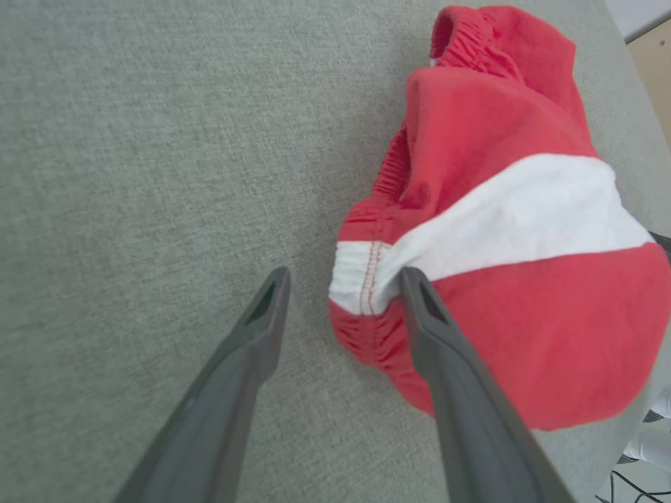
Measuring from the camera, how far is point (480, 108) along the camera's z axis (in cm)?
11.9

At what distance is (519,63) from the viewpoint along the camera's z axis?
0.15m

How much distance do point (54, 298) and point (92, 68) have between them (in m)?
0.07

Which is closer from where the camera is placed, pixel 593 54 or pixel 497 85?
pixel 497 85

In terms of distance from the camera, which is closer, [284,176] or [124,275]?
[124,275]

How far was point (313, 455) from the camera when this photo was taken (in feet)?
0.37

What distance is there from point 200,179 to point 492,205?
94mm

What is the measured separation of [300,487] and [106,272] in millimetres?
87

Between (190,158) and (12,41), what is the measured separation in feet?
0.20

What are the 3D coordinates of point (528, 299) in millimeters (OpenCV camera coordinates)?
(61, 15, 107)

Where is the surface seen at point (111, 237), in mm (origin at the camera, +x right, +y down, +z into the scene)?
(-63, -4, 96)

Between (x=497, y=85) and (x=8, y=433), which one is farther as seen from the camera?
(x=497, y=85)

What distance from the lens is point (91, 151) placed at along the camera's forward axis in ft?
0.32

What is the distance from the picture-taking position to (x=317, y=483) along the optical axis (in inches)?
4.37

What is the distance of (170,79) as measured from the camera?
0.11m

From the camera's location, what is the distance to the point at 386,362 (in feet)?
0.35

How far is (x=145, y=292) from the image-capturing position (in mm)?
97

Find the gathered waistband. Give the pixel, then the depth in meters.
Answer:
[468,34], 0.141 meters
